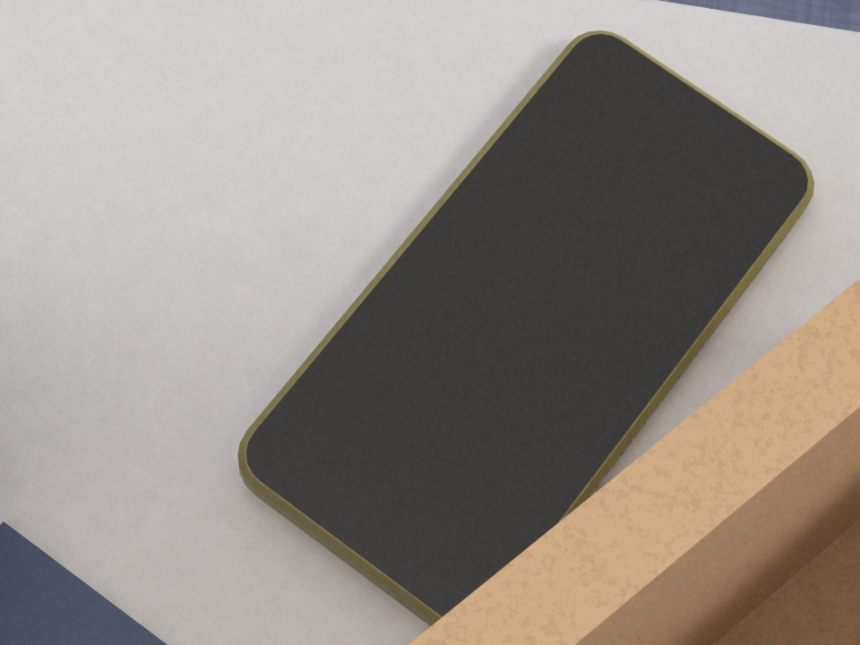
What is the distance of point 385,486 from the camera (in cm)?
48.9

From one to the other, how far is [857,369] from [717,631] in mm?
185

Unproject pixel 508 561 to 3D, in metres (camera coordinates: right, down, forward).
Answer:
(0.018, 0.055, 0.484)

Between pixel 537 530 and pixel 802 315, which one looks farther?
pixel 802 315

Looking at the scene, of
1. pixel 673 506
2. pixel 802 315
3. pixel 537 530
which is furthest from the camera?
pixel 802 315

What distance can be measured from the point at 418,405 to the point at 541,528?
4.1 centimetres

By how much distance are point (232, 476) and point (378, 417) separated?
0.04 m

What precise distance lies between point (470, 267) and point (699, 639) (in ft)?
0.40

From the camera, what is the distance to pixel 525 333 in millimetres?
504

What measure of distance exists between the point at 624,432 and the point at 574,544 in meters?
0.23

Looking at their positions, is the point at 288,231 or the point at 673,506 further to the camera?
the point at 288,231

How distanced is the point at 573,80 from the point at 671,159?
0.03 meters

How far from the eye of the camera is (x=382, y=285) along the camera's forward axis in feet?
1.66

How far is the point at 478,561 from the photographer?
0.48 metres

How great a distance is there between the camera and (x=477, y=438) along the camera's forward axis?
1.621ft

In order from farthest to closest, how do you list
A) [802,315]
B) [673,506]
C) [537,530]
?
[802,315] → [537,530] → [673,506]

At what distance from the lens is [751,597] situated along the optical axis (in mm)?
443

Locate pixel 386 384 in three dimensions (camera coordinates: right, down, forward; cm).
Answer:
(-1.0, 1.5, 49.8)

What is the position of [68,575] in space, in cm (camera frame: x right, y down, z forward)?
(-8.3, 5.8, 48.2)

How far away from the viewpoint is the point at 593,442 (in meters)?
0.49

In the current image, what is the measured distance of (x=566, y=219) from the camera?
20.32 inches

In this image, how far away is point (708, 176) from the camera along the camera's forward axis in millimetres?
522

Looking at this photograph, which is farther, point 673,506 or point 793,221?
point 793,221
